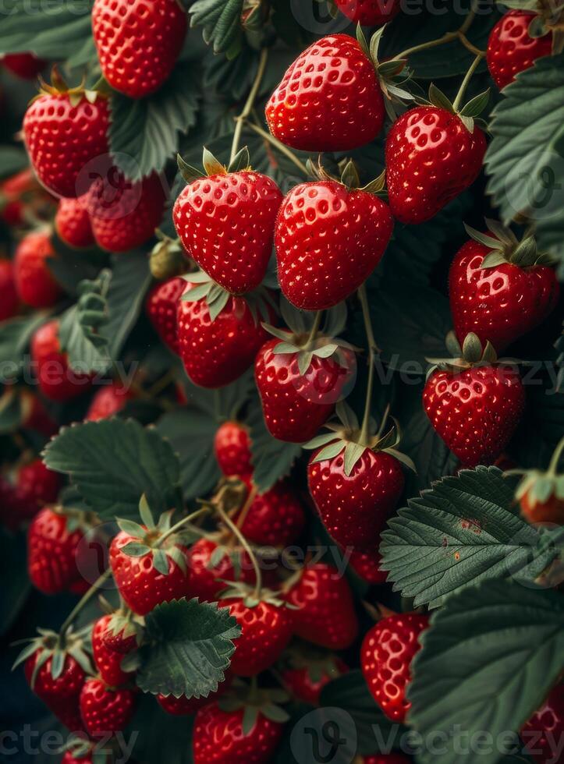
**Question:** How broad is the green leaf near 117,465? I need it in centimeters.
**Answer:** 3.6

**Question:** The thin stem near 249,102: how long? I need it in centimeters.
**Answer:** 3.7

**Question:** wondering how long the strawberry near 228,223 is
I need it in centimeters.
**Answer:** 4.3

